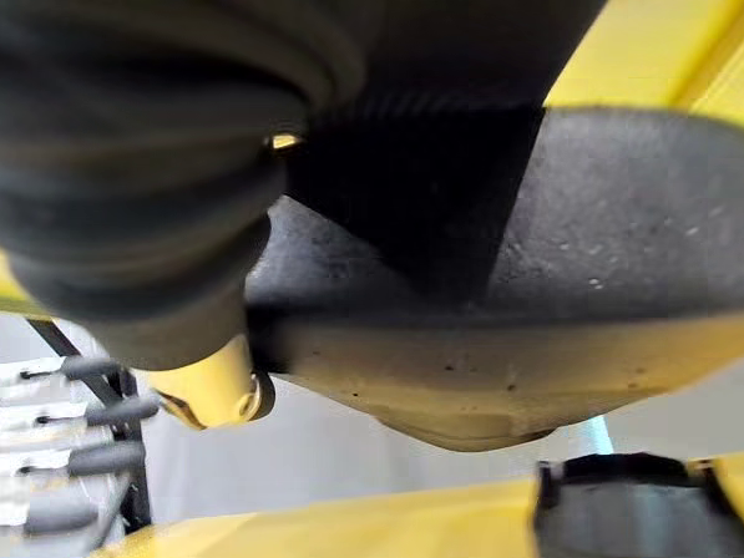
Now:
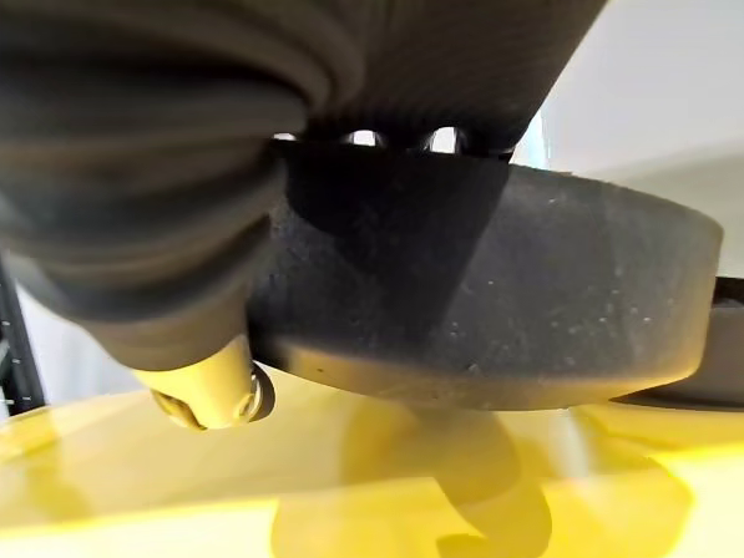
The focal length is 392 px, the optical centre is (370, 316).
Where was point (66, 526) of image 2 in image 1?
out of view
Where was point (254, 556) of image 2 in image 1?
out of view
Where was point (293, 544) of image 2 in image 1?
out of view
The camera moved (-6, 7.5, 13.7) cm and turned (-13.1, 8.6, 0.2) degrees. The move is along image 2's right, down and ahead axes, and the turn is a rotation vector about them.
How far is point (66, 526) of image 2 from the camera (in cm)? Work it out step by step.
Same point in image 1: out of view, so can't triangulate
Estimated depth ≈ 20.2 cm
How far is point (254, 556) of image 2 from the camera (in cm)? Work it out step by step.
Same point in image 1: out of view, so can't triangulate
Estimated depth ≈ 16.5 cm
